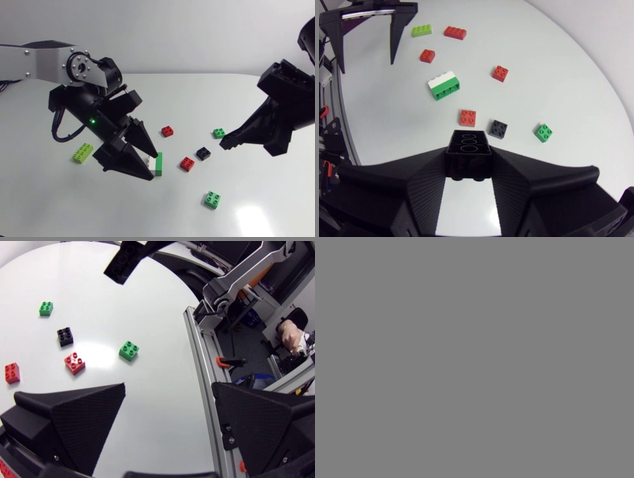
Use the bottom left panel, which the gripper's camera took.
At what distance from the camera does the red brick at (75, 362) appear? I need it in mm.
250mm

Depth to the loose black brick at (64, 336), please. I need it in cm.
26.6cm

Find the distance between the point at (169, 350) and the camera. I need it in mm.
379mm

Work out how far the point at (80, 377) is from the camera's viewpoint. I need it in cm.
25.8cm

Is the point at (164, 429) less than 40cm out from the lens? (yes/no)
yes

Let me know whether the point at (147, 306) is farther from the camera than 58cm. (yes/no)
no

